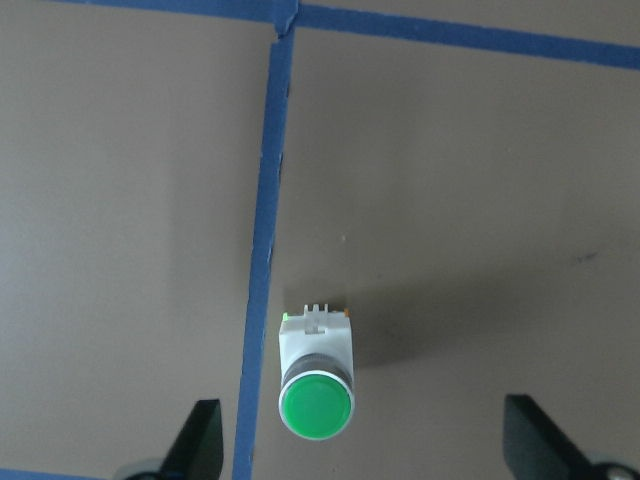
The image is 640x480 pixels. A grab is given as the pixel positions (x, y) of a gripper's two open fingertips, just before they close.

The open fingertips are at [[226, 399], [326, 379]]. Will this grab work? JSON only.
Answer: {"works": false, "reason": "finger_hits_object"}

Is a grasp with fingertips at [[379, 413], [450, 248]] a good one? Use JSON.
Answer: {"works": false, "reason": "misses"}

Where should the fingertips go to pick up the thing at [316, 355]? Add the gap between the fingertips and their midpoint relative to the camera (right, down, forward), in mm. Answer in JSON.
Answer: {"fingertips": [[252, 360], [378, 365]], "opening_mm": 52, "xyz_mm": [-4, 52, 192]}

